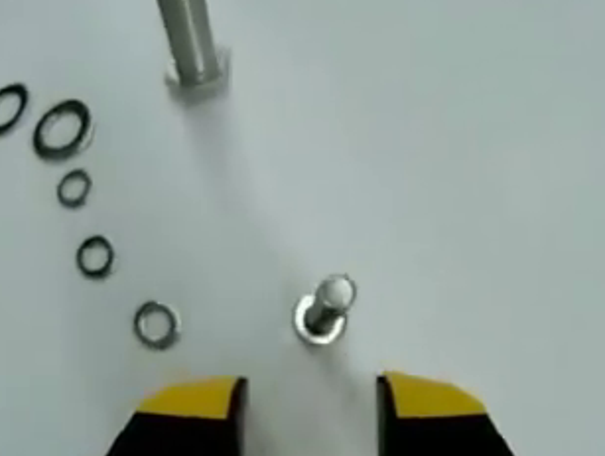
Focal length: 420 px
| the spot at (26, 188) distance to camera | 0.169 m |
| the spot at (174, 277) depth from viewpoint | 0.159 m |
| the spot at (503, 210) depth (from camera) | 0.174 m |
